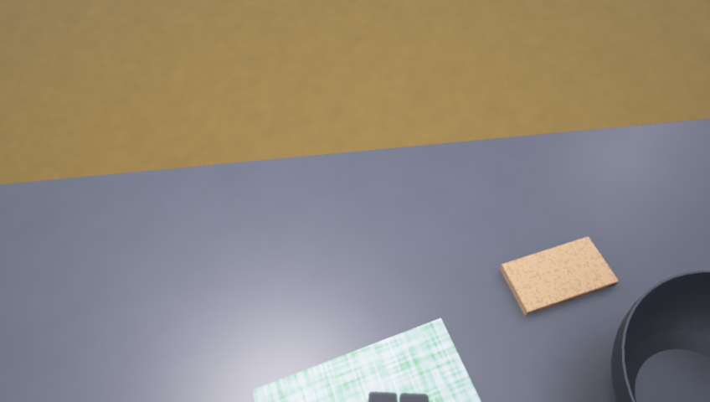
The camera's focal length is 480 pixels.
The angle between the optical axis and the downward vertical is 34 degrees.
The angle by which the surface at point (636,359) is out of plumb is 48 degrees.
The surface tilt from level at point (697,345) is 42 degrees.
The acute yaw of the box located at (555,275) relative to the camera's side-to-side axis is 17 degrees.
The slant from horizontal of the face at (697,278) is 86 degrees.
